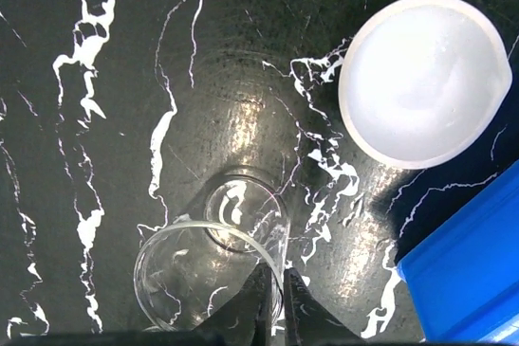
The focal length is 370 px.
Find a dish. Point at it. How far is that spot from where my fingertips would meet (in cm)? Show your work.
Where the fingertips would meet: at (281, 273), depth: about 14.9 cm
Dish: at (422, 80), depth: about 15.3 cm
Ahead = object depth - fingertip depth = 15.3 - 14.9 = 0.4 cm
Right of the fingertips: about 5.9 cm
Down from the fingertips: about -8.0 cm
Straight-line distance = sqrt(ahead^2 + right^2 + down^2) = sqrt(0.4^2 + 5.9^2 + (-8.0)^2) = 9.9 cm
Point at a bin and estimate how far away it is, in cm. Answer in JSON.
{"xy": [513, 250], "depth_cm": 13.9}
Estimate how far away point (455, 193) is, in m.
0.186
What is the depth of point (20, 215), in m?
0.215
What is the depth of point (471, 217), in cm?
17.4
